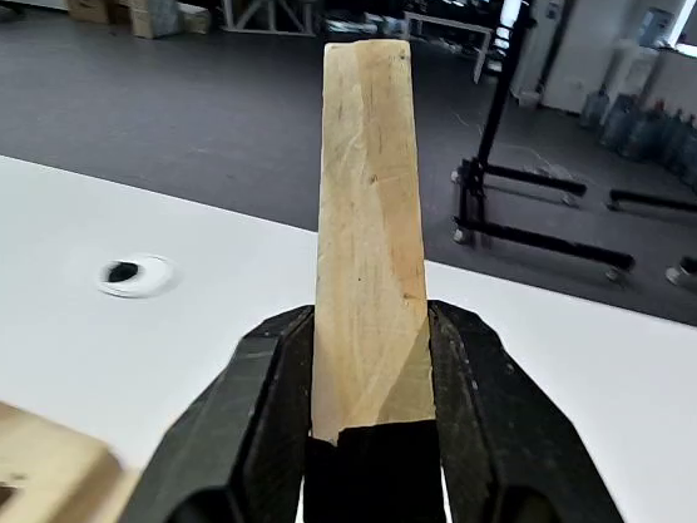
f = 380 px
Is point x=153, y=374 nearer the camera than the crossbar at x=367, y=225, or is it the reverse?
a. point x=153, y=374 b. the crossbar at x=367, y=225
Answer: b
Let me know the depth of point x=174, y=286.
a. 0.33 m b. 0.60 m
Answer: a
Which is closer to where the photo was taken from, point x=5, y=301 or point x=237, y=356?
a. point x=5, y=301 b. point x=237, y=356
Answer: b
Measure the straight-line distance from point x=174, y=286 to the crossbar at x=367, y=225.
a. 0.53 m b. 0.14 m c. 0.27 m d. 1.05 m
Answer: c
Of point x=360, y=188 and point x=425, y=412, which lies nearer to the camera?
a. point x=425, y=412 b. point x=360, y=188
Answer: a
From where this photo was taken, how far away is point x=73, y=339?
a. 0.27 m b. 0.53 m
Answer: a
